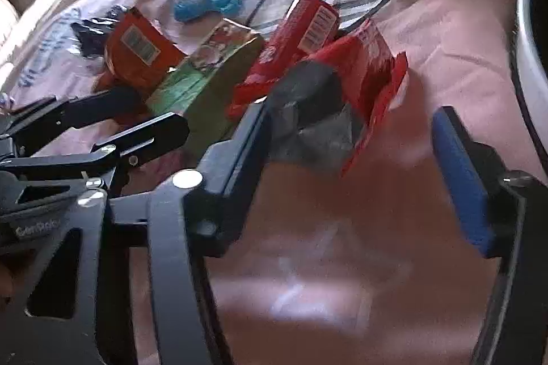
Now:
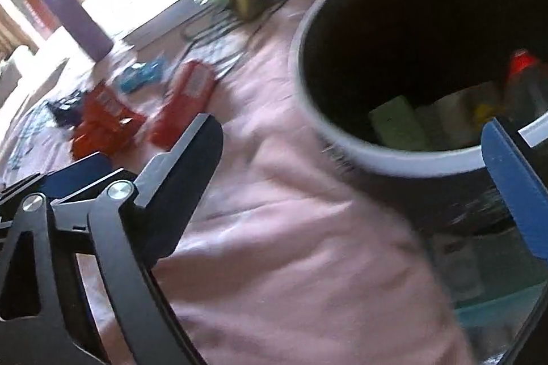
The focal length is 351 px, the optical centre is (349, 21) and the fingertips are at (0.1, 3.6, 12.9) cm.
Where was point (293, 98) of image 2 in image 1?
[504, 95]
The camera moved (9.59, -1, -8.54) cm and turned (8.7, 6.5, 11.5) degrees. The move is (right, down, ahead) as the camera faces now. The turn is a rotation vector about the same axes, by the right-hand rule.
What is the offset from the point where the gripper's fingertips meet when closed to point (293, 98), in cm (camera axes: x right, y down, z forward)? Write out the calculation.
Match in image 1: (504, 95)
Lens distortion: noticeable, but triangulation still works here
With the camera's turn undone = (504, 95) rotated by (-8.7, -6.5, -11.5) degrees = (480, 119)
Disparity in x = 480 − 293 = 187 px
Pixels from centre = 480 − 349 = 131 px
Depth = (focal length × move right − pixels from centre × move ahead) / disparity = (351 × 9.59 − 131 × (-8.54)) / 187 = (3366.09 − (-1118.74)) / 187 = 4484.83 / 187 = 24.0 cm
Right of the camera ≈ -4.0 cm
Down from the camera ≈ 5.4 cm
From the fingertips = (right, down, depth) − fingertips = (-4.0, 5.4, 24.0) − (0.1, 3.6, 12.9) = (-4.1, 1.8, 11.1) cm
Between the fingers? no
